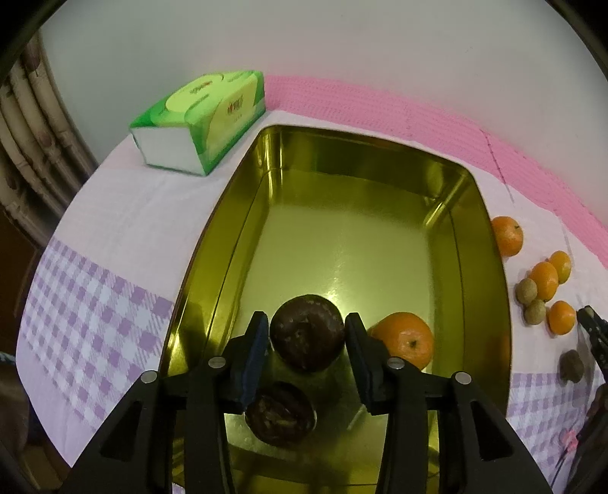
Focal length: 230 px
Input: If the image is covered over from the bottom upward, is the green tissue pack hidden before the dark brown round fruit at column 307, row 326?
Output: no
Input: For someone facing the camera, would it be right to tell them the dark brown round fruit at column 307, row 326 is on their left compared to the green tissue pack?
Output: yes
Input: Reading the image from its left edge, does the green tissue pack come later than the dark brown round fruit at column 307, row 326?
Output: no
